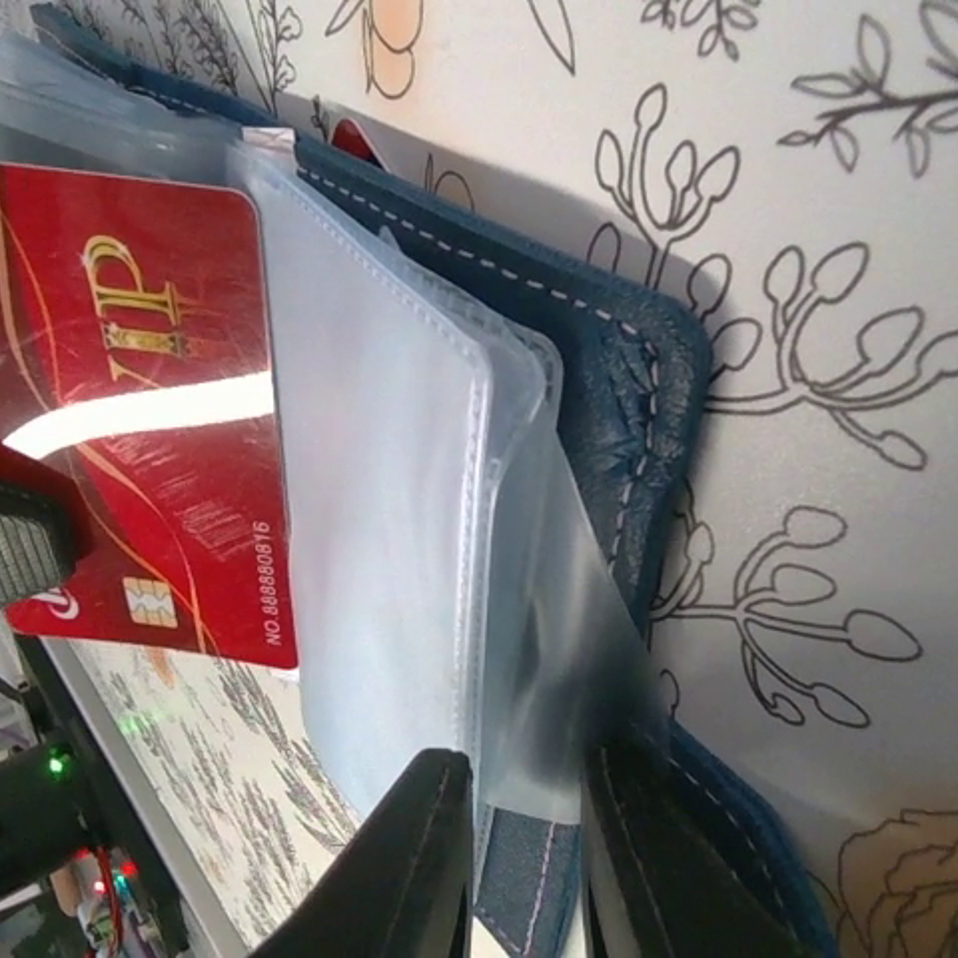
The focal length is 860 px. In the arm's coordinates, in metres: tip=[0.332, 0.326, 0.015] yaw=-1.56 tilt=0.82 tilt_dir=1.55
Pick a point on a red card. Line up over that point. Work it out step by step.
Red card: at (74, 280)
Where the gripper would land: (543, 789)
Error right in the picture ≈ -0.072 m
Error up in the picture ≈ 0.050 m
Picture right, in the arm's axes = (cos(yaw), sin(yaw)) = (cos(-1.56), sin(-1.56)) = (0.011, -1.000)
Picture up, in the arm's axes = (-sin(yaw), cos(yaw)) = (1.000, 0.011)
Move = error right × picture right + error up × picture up = -0.072 × (0.011, -1.000) + 0.050 × (1.000, 0.011) = (0.049, 0.073) m
Goal = tip + move = (0.332, 0.326) + (0.049, 0.073) = (0.381, 0.399) m
Distance to move = √(0.049² + 0.073²) = 0.088 m
Lined up to begin with (within 0.02 m)? 0.088 ≥ 0.02, so no
